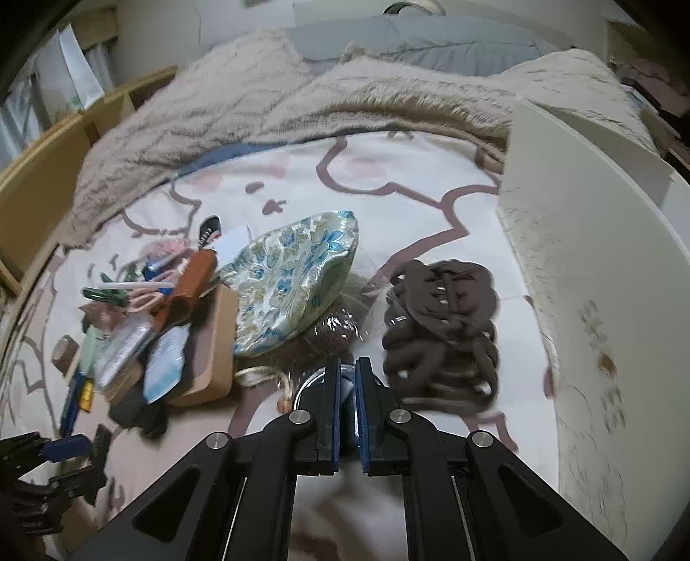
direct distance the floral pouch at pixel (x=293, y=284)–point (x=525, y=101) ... 20.3 cm
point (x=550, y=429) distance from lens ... 10.1 cm
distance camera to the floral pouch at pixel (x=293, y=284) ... 13.3 cm
